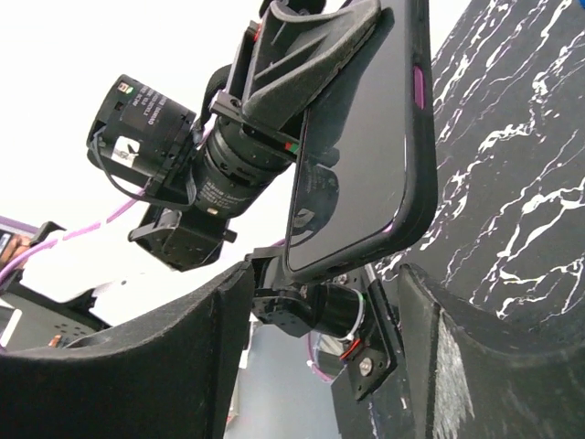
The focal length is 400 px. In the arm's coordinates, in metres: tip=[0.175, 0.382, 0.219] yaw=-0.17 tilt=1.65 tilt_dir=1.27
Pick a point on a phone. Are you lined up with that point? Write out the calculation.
Phone: at (364, 205)
Going straight down, the gripper lands at: (323, 270)
Offset right in the image ~ 0.036 m
Offset up in the image ~ -0.003 m
Image right, in the arm's axes = (cos(yaw), sin(yaw)) = (cos(-0.17), sin(-0.17)) = (0.986, -0.169)
Image up, in the arm's axes = (-sin(yaw), cos(yaw)) = (0.169, 0.986)
Move = offset right * image right + offset up * image up = 0.036 * (0.986, -0.169) + (-0.003) * (0.169, 0.986) = (0.035, -0.009) m
Goal = tip + move = (0.175, 0.382) + (0.035, -0.009) = (0.210, 0.373) m
Length of the move = sqrt(0.035**2 + (-0.009)**2) = 0.036 m
Lined up (within 0.02 m)? 0.036 >= 0.02, so no
